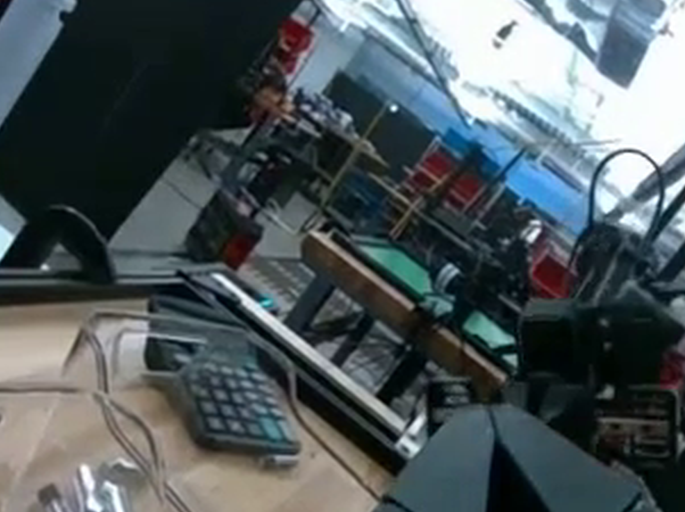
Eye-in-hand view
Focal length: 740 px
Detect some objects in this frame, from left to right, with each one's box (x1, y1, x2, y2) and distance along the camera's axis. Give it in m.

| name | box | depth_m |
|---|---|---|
| gray calculator | [171, 350, 300, 455] | 0.599 |
| green pool table | [287, 232, 517, 400] | 1.974 |
| black partition panel | [328, 73, 437, 168] | 5.333 |

